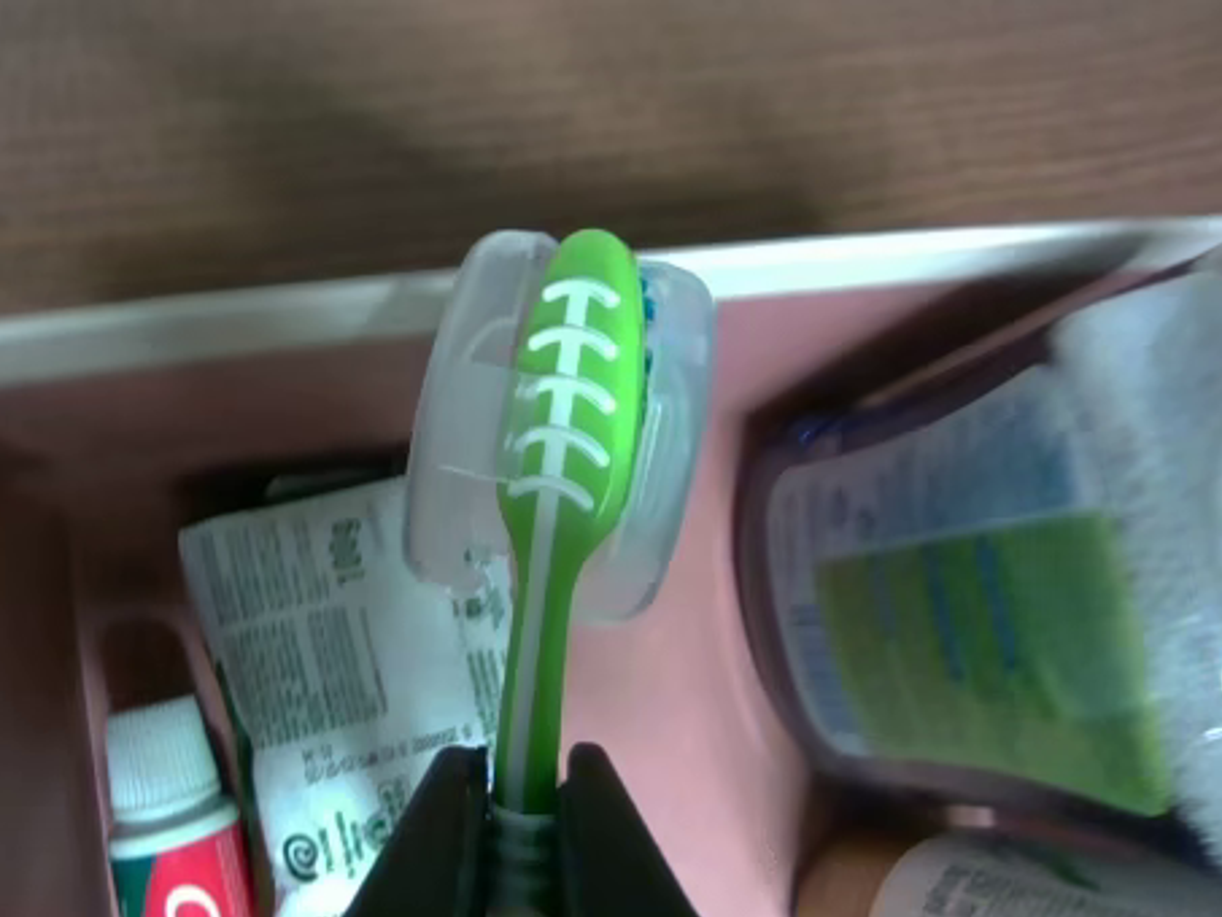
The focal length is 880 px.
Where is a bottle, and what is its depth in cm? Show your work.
Position in the image: (176, 845)
Endpoints: (108, 851), (239, 830)
Size in pixels = √((239 - 108)² + (851 - 830)²) = 133 px
Actual size ≈ 2.0 cm
Distance from the camera = focal length × actual size / size in pixels = 880 × 2.0 / 133 = 13.2 cm
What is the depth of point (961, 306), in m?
0.139
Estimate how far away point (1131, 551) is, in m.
0.102
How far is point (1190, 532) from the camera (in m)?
0.096
